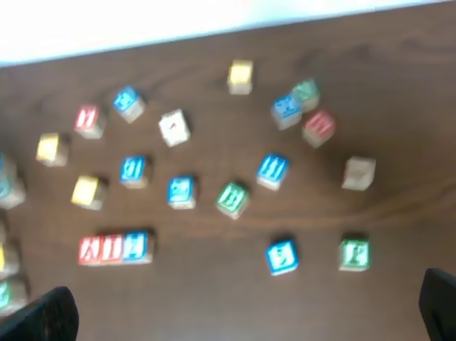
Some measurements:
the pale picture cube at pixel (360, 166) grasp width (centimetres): 4
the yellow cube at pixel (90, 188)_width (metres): 0.04
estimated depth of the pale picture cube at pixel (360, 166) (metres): 0.43
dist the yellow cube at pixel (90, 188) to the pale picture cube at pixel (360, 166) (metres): 0.36
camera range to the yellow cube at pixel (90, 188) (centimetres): 47
